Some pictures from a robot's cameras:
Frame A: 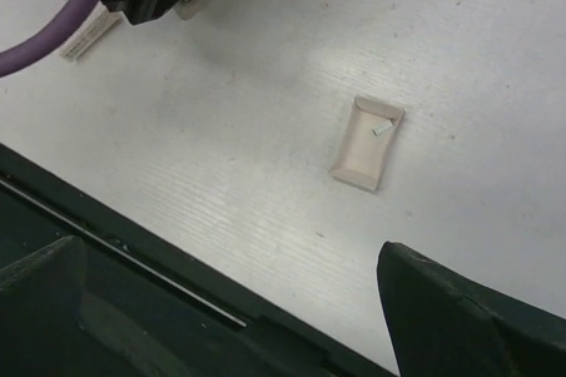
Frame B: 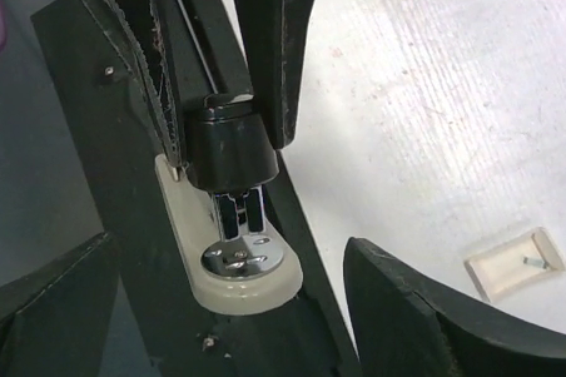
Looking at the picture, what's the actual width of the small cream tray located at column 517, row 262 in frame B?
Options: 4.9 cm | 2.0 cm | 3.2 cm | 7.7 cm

3.2 cm

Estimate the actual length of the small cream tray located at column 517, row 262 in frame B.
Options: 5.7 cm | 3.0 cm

5.7 cm

